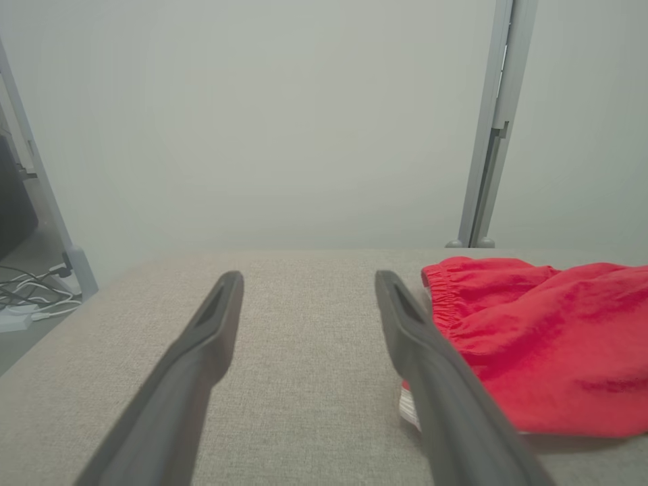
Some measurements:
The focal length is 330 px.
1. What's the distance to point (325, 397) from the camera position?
~23.2 centimetres
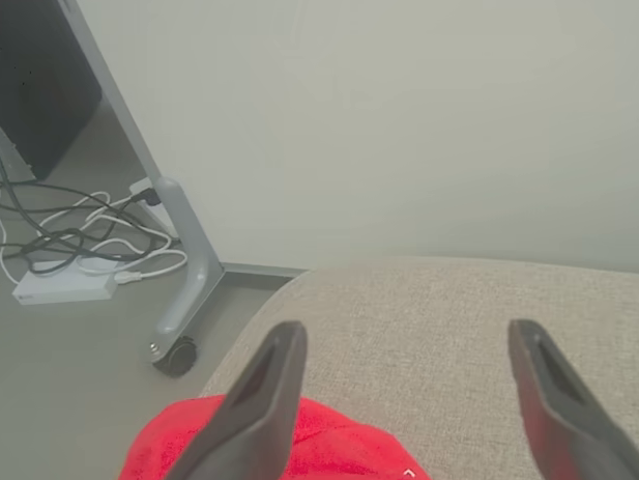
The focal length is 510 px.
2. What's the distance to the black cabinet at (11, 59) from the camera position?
~135.2 centimetres
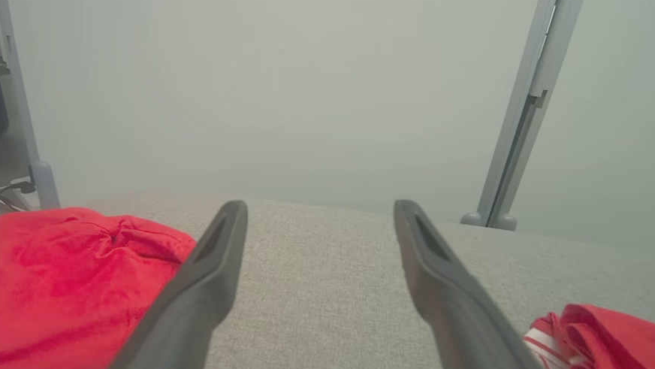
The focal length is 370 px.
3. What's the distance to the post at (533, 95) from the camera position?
~66.1 centimetres
